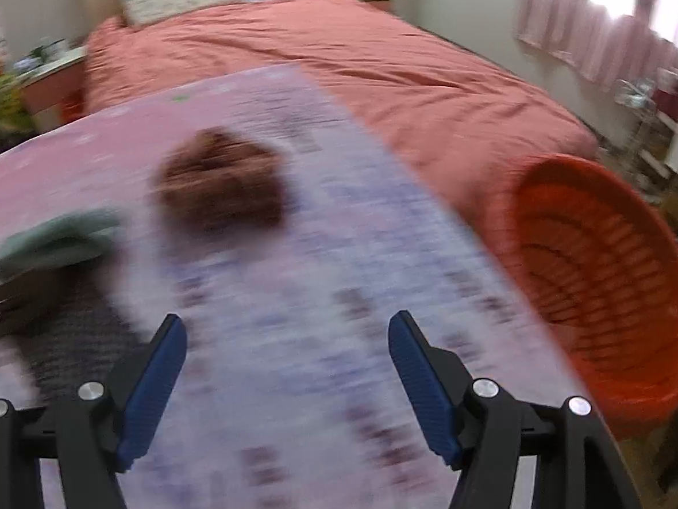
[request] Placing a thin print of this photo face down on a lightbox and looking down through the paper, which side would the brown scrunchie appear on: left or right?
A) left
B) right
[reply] B
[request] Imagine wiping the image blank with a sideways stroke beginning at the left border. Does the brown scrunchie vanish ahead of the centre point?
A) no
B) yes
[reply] B
